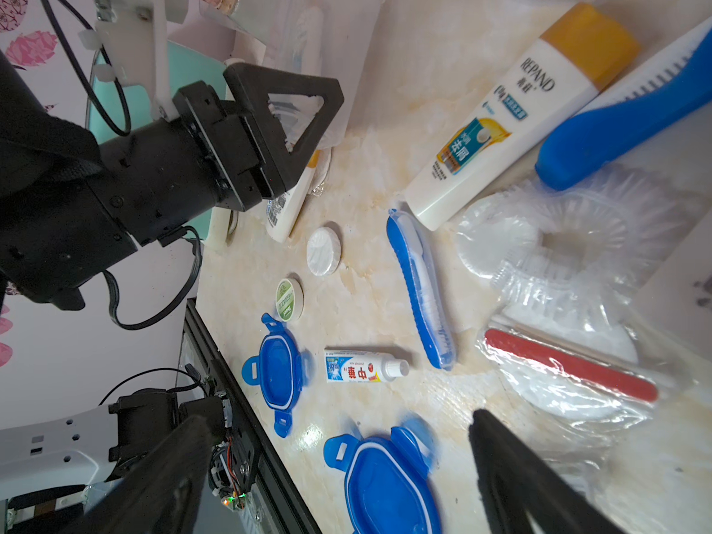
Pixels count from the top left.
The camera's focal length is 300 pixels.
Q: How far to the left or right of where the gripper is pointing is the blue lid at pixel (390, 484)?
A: 0.037m to the right.
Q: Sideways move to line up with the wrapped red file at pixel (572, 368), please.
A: 0.108m to the right.
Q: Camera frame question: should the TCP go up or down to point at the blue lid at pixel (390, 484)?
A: Down.
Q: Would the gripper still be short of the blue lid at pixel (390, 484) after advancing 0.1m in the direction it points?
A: No.
